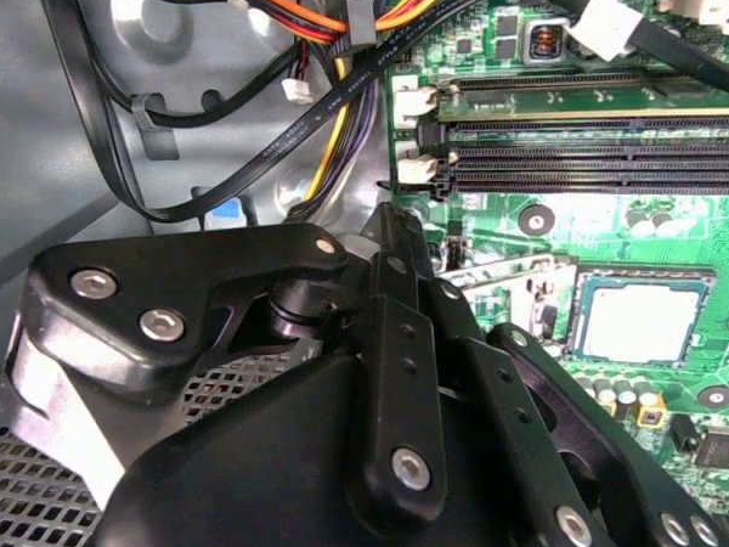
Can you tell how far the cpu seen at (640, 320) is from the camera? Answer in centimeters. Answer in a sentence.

The distance between the lens and the cpu seen at (640, 320) is 17.0 cm.

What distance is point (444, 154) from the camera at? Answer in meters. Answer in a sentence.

From the viewpoint of this photo, point (444, 154) is 0.153 m away.

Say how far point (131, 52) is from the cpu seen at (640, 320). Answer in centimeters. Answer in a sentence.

The segment joining point (131, 52) and the cpu seen at (640, 320) has a length of 20.6 cm.

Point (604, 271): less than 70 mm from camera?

no

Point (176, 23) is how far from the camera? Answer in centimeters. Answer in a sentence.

Seen from the camera, point (176, 23) lies at a depth of 16.1 cm.

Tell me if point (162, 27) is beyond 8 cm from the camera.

yes

